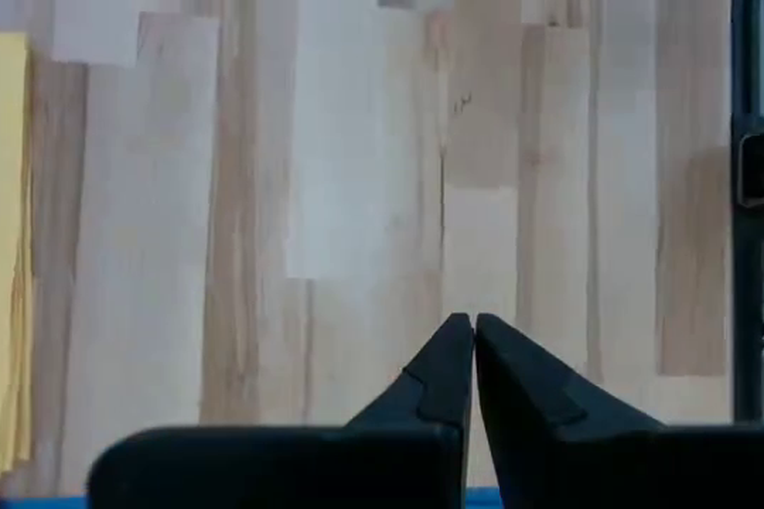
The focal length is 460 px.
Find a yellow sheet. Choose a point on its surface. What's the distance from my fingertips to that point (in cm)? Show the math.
Where the fingertips would meet: at (477, 338), depth ≈ 11.0 cm
Yellow sheet: at (4, 256), depth ≈ 25.0 cm
Forward = object depth − fingertip depth = 25.0 − 11.0 = 14.0 cm
Right of the fingertips ≈ -24.7 cm
Down from the fingertips ≈ -2.0 cm
Distance = √(forward² + right² + down²) = √(14.0² + (-24.7)² + (-2.0)²) = 28.5 cm
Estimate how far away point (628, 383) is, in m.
0.289
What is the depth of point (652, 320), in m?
0.292
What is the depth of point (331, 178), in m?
0.275
